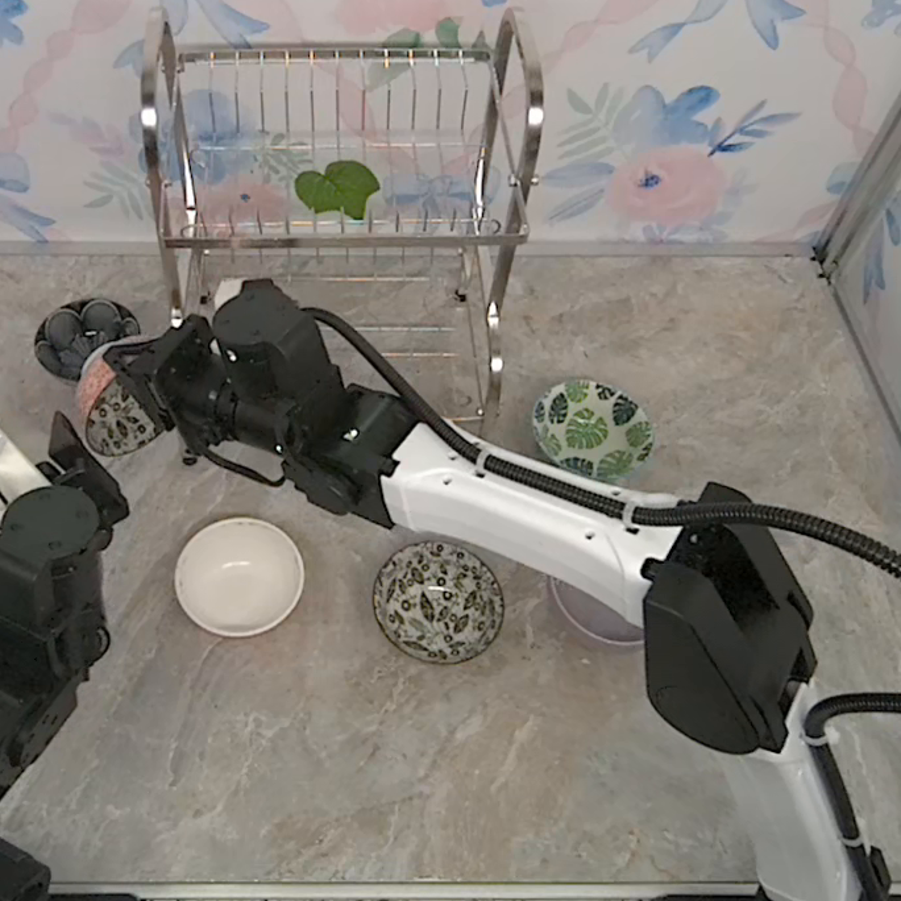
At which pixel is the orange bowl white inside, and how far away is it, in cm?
(240, 576), 93.1 cm
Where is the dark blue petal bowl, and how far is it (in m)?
(81, 323), 1.108 m
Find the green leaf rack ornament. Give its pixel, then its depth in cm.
(344, 183), 90.3 cm
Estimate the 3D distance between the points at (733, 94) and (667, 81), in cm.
8.8
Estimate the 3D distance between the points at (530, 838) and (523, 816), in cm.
1.7
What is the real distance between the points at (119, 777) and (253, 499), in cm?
29.1
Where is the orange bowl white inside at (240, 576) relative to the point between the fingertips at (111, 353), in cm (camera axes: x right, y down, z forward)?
9.8, 21.1, 12.1
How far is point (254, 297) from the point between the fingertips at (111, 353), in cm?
19.7
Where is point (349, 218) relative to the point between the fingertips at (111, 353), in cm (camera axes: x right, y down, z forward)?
19.9, -12.1, 6.7
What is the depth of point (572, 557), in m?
0.559
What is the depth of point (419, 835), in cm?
80.9
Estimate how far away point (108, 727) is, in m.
0.865
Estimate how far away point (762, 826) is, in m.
0.619
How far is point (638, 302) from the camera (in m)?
1.188
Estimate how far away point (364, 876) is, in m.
0.790
